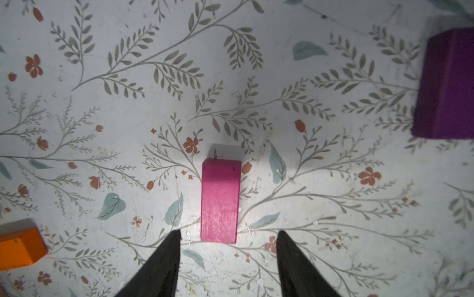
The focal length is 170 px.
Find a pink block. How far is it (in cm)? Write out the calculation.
Location: (221, 171)
Opposite edges: (201, 199), (238, 202)
Size in pixels = sqrt((238 - 201)^2 + (202 - 199)^2) = 37 px
Real size ≈ 2.8 cm
Distance = focal length * real size / size in pixels = 170 * 2.8 / 37 = 12.9 cm
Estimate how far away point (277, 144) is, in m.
0.13
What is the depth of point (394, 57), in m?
0.11
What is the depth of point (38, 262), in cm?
17.5
